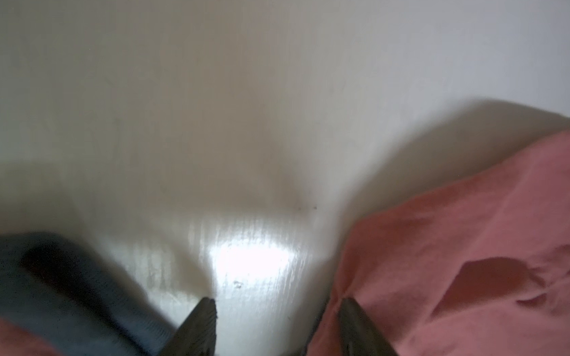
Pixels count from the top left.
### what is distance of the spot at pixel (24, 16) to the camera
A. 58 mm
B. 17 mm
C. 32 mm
A.

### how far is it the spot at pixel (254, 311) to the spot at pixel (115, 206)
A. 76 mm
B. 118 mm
A.

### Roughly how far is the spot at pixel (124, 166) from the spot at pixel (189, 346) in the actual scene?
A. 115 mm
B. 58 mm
B.

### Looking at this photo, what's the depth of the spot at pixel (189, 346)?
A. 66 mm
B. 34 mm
A.

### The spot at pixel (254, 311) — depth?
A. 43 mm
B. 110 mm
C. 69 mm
B.

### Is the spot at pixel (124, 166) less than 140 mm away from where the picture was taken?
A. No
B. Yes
B.

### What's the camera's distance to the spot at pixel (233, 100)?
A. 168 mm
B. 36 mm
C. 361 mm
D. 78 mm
D.

